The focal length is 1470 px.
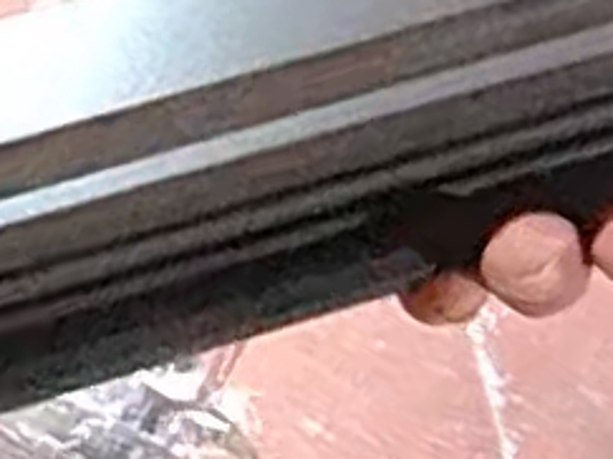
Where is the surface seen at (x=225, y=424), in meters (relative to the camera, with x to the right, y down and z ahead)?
(-0.063, 0.152, 1.151)

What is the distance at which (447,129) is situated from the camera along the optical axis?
29.3 centimetres

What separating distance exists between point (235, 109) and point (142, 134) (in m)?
0.017

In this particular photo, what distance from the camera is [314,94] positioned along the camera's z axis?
26.8 cm

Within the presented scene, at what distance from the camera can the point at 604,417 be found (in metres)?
1.168

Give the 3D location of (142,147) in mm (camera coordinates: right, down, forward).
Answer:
(-30, -15, 263)

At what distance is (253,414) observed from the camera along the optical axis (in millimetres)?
1156

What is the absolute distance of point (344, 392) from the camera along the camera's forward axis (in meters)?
1.164

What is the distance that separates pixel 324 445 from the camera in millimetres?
1149

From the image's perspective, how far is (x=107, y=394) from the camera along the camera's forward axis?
3.783ft

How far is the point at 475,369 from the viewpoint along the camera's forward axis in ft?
3.851

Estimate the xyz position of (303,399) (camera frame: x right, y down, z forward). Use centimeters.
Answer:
(-0.3, 13.3, 116.0)

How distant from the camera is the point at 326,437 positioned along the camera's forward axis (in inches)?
45.35
